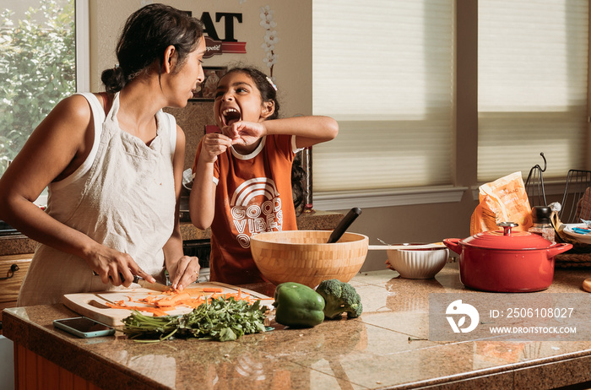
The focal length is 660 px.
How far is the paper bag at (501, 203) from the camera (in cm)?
193.8
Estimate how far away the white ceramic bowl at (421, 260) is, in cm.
169.9
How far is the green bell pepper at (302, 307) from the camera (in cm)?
120.9
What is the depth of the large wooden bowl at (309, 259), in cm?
143.3
